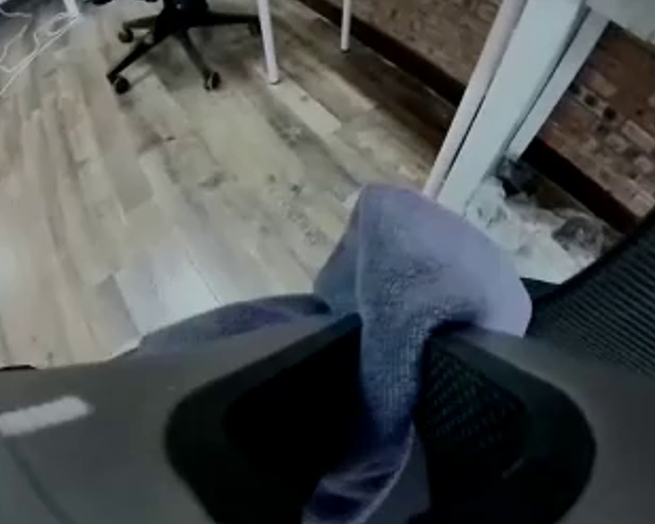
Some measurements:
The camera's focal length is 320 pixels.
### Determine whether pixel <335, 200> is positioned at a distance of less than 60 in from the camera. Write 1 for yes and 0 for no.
1

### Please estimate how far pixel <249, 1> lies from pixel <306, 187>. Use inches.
About 46.9 in apart.

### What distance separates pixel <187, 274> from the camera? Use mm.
817 mm, roughly.

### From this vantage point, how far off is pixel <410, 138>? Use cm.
Its depth is about 94.6 cm.

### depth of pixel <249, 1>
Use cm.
Looks like 127.3 cm.

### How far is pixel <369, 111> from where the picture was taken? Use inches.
Close to 39.0 in.

